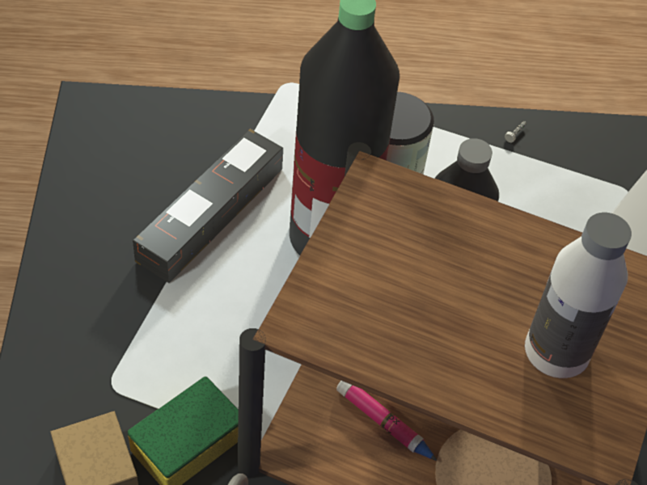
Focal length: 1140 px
depth of the marker at pixel x=385, y=419
A rough figure will do.
Answer:
41 in
Give me the depth of the box at pixel x=208, y=205. A rough figure will do.
Answer:
45 in
Measure how far the bottle at pixel x=580, y=297 and the marker at pixel x=385, y=419 are from each other. A rough figure will do.
Answer:
12 in
